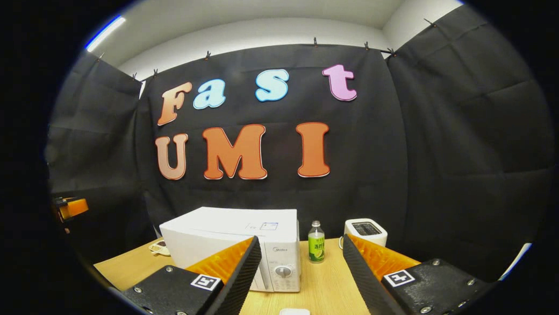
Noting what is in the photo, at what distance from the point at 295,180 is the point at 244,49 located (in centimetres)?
101.0

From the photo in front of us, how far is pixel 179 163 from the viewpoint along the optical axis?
910 millimetres

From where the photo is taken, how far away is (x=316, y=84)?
2.869ft

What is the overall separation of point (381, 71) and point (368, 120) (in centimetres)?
45.0

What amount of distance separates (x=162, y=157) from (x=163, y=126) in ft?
0.766

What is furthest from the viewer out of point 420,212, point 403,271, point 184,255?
point 420,212

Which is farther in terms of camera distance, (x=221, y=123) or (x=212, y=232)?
(x=221, y=123)

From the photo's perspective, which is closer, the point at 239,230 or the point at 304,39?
the point at 239,230

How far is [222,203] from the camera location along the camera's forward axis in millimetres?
879

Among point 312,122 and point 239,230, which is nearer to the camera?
point 239,230

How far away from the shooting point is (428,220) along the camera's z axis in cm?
58.2

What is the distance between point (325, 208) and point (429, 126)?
755 millimetres

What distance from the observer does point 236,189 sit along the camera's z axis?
874 mm

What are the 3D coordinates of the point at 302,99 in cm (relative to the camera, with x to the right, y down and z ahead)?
(12.0, -35.2, 87.3)

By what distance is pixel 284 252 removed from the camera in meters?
0.354

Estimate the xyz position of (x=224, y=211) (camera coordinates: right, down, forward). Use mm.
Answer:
(-216, 233, 610)

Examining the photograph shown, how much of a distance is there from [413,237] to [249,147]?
3.581 feet

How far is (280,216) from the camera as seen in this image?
0.552 m

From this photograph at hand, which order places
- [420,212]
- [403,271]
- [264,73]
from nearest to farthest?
1. [403,271]
2. [420,212]
3. [264,73]

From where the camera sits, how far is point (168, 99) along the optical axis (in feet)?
3.117

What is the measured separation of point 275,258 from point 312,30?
1566 millimetres

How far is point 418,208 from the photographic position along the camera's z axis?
669mm

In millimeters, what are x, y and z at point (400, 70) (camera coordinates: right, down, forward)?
(775, -673, 791)
